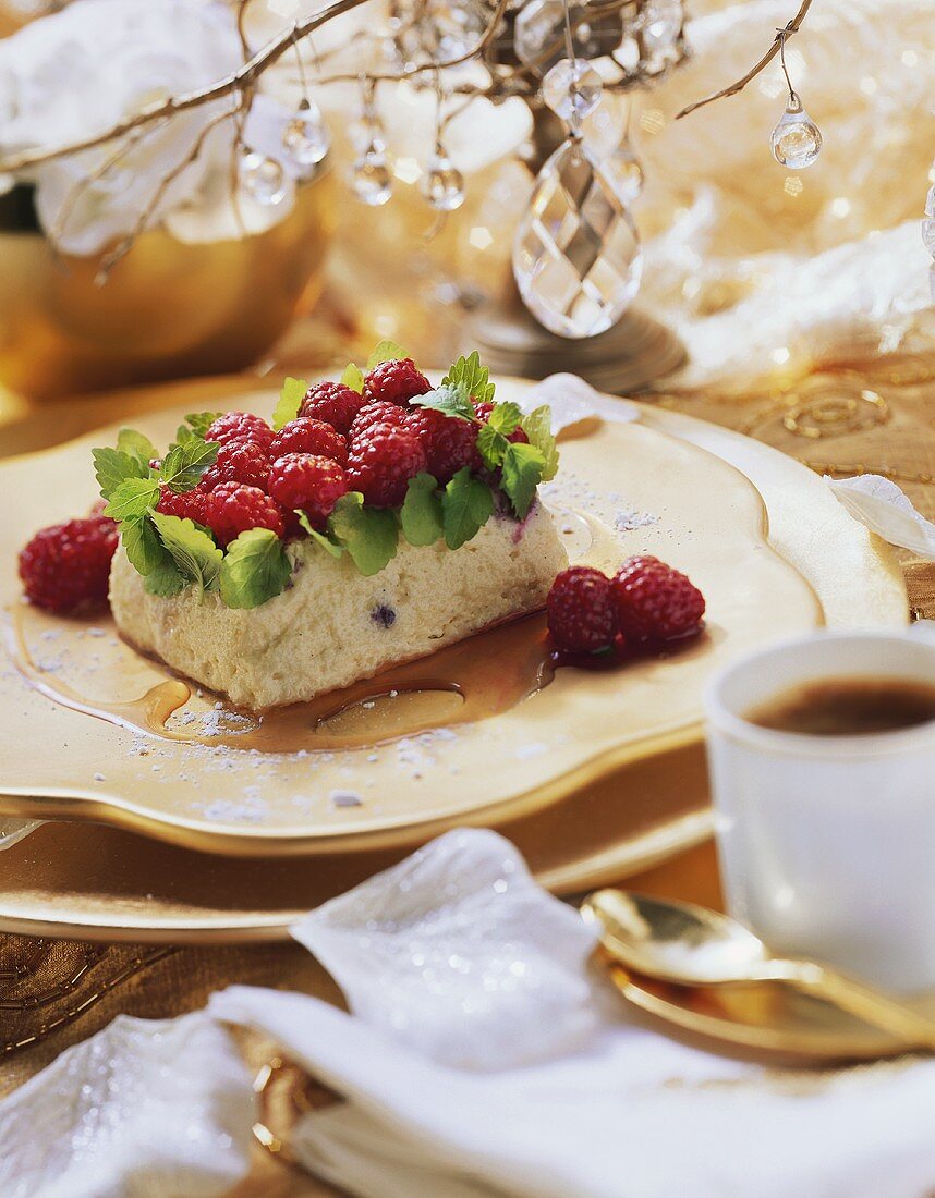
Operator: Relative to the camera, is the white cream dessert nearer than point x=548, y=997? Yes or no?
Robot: no
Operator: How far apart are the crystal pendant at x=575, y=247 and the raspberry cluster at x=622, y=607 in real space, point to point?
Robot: 124 mm
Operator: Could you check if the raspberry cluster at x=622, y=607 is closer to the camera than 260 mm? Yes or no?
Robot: no
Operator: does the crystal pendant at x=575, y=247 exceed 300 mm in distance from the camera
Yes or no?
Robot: yes
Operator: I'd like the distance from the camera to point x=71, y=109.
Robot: 675 mm
